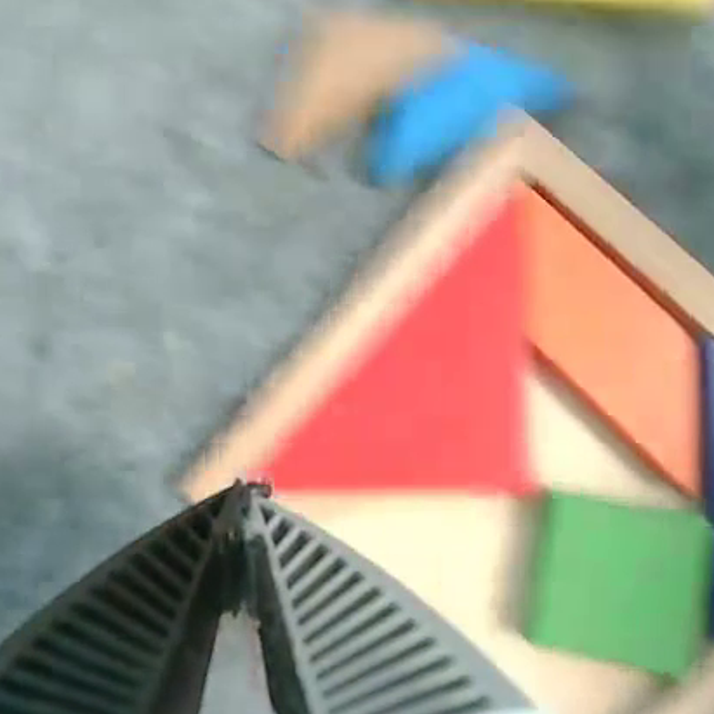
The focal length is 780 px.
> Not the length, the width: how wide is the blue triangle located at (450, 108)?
0.8 in.
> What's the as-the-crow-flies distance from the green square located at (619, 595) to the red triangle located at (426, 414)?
2.3 in.
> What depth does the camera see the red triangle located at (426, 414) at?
7.4 in.
